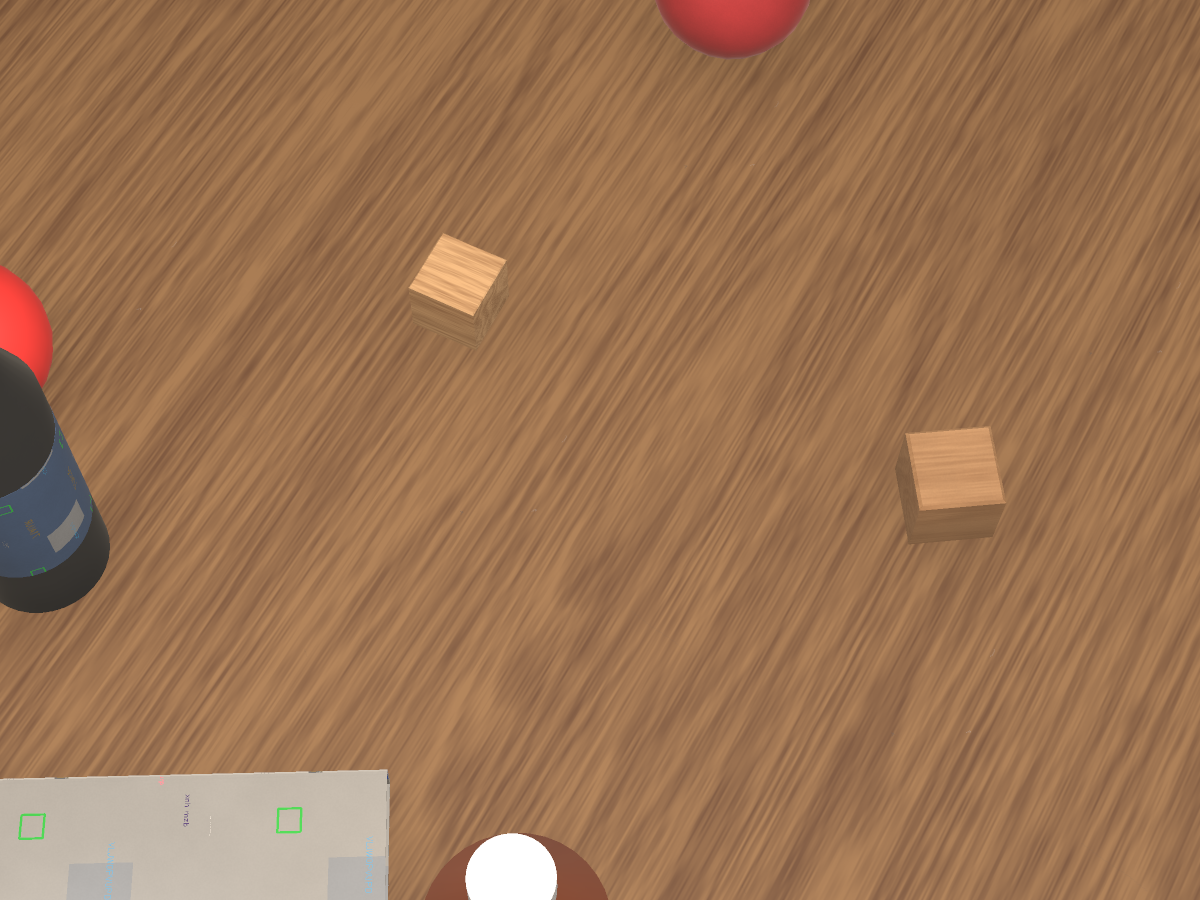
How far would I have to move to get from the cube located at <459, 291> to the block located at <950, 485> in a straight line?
The distance of the cube located at <459, 291> from the block located at <950, 485> is about 24.4 cm.
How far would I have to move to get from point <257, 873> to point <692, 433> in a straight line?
The distance of point <257, 873> from point <692, 433> is about 28.6 cm.
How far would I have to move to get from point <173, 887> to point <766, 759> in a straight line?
The distance of point <173, 887> from point <766, 759> is about 25.8 cm.
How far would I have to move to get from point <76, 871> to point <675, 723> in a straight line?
The distance of point <76, 871> from point <675, 723> is about 26.2 cm.
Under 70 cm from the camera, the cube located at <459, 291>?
Nope
